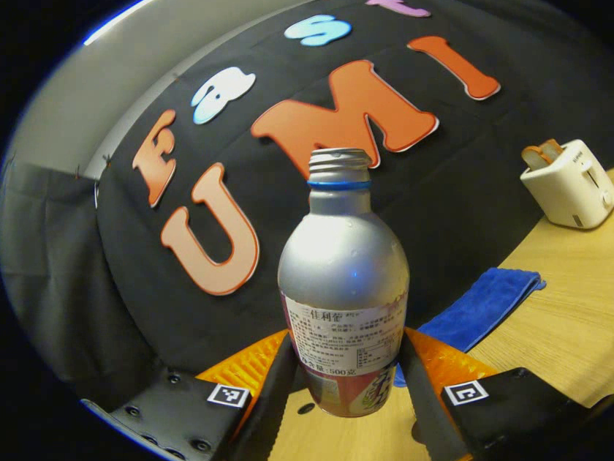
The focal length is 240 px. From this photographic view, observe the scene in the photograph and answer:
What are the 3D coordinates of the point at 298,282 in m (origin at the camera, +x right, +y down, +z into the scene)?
(-0.004, 0.023, 0.090)

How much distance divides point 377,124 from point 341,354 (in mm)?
495

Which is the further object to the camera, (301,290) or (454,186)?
(454,186)

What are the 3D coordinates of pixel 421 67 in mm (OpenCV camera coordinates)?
(272, -486, 411)

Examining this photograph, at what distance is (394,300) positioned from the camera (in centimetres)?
8.6

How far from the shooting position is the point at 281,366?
99 millimetres

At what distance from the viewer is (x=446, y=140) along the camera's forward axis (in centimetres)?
41.6

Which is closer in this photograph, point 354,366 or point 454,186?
point 354,366

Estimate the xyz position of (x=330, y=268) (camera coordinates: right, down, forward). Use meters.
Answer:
(0.008, 0.016, 0.084)

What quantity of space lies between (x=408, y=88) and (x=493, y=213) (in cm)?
39.5

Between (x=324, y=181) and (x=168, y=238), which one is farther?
(x=168, y=238)

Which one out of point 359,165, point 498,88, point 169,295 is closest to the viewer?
point 359,165

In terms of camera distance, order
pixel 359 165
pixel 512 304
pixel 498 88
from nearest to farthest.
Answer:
pixel 359 165
pixel 512 304
pixel 498 88

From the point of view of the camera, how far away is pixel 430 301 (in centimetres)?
41.6

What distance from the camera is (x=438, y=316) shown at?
35.8cm

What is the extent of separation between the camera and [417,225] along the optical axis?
425 mm

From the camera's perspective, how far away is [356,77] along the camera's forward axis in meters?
0.454

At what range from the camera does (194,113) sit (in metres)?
0.548

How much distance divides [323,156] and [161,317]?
70.7 cm

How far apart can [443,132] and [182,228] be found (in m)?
0.675

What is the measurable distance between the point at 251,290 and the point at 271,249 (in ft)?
0.375

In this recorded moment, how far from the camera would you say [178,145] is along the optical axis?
1.805ft

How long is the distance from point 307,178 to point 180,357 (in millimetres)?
669
